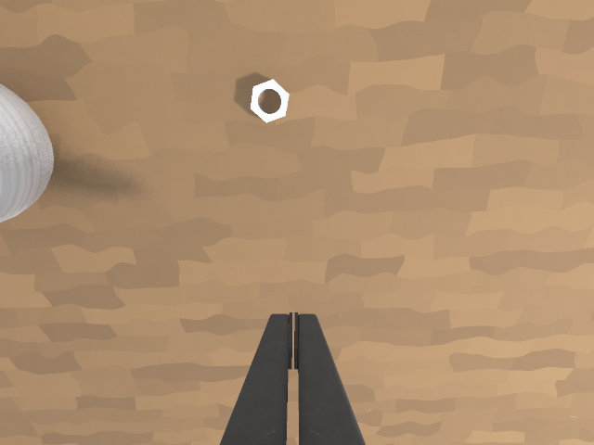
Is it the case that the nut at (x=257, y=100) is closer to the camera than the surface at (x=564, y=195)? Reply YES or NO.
YES

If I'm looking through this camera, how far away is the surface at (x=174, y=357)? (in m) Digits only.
0.206

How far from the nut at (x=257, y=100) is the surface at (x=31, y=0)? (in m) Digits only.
0.104

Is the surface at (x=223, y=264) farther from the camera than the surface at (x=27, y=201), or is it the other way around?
surface at (x=223, y=264)

